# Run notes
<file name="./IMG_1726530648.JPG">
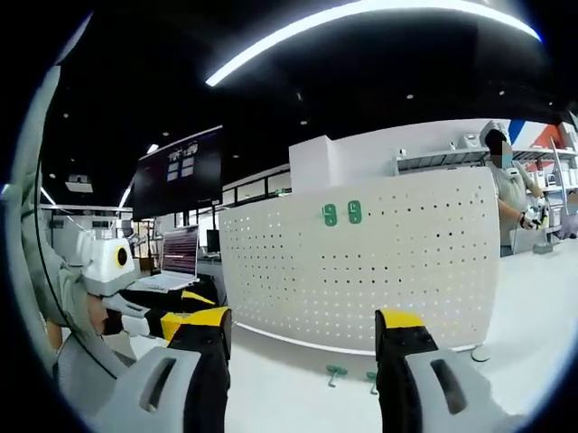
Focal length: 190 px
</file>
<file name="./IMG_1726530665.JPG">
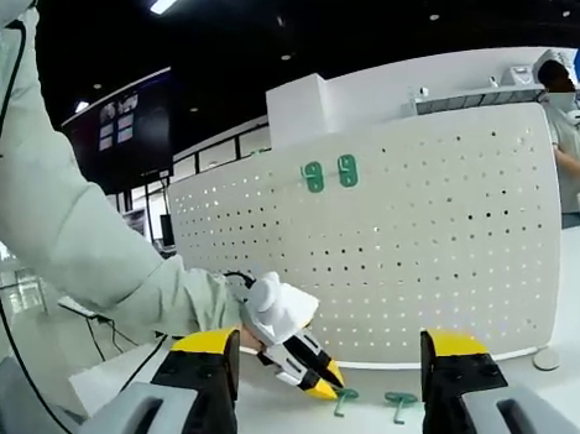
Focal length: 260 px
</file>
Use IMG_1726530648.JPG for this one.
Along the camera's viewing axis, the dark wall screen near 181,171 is 712 mm out.
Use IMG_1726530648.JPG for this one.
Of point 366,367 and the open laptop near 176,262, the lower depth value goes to point 366,367.
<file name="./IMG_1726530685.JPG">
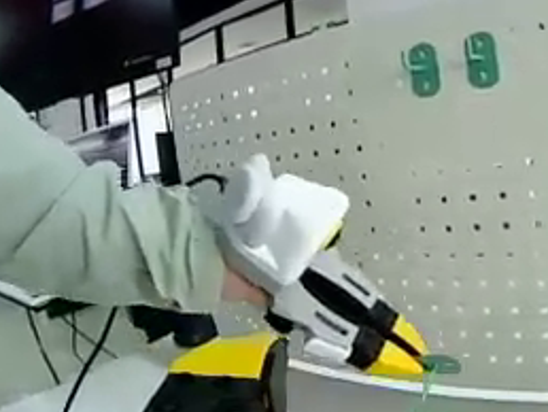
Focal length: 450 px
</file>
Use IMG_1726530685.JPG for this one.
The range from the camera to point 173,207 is 320 mm.
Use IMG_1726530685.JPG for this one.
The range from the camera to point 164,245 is 310 mm.
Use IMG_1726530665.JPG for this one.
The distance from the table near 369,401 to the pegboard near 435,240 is 240 mm.
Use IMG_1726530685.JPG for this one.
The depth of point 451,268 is 369 mm.
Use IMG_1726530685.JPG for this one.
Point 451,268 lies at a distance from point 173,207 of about 236 mm.
